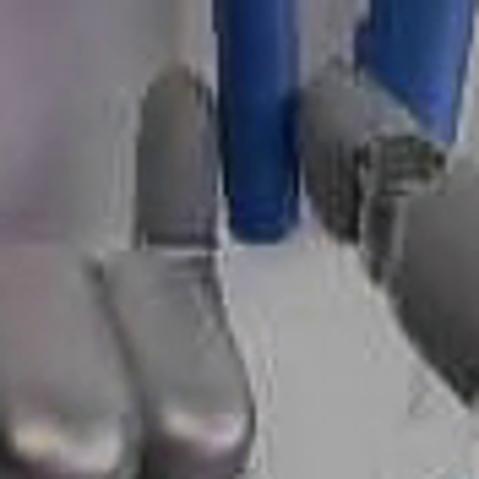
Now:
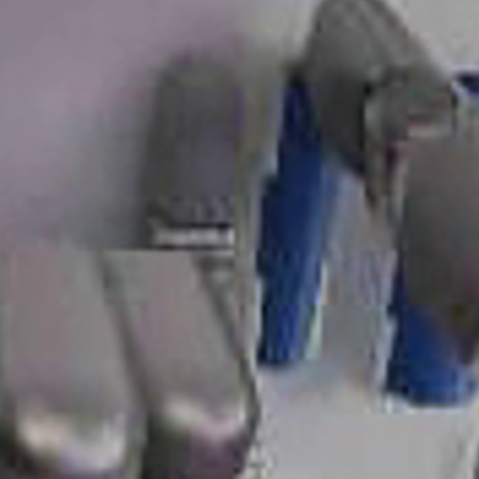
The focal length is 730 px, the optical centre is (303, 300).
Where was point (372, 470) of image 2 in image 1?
[357, 335]
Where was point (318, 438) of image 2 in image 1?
[295, 287]
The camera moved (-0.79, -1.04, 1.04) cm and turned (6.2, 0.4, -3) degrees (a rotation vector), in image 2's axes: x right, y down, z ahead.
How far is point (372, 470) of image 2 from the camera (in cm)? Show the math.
In image 1: (357, 335)
Lens distortion: too large to triangulate
Estimated depth ~ 21.5 cm
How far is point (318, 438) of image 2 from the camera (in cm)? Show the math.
In image 1: (295, 287)
Lens distortion: too large to triangulate
Estimated depth ~ 19.0 cm
